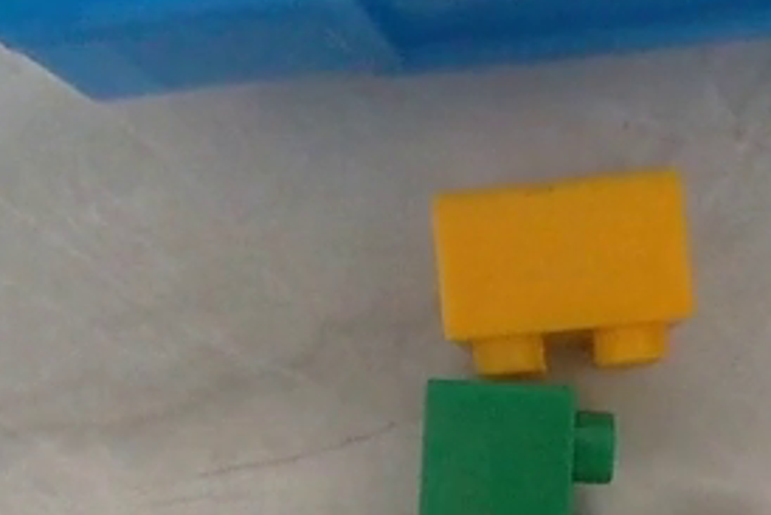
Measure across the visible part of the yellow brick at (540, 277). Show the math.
True size ≈ 3.1 cm
Endpoints: (439, 288), (688, 263)
Size in the image = √((688 - 439)² + (288 - 263)²) = 250 px
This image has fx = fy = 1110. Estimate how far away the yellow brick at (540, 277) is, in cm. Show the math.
Distance from the camera = focal length × true size / size in the image = 1110 × 3.1 / 250 = 13.8 cm
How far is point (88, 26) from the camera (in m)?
0.122
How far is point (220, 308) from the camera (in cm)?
17.5
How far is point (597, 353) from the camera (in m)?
0.145
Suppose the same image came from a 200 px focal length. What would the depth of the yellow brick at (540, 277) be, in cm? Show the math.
Distance from the camera = focal length × true size / size in the image = 200 × 3.1 / 250 = 2.5 cm
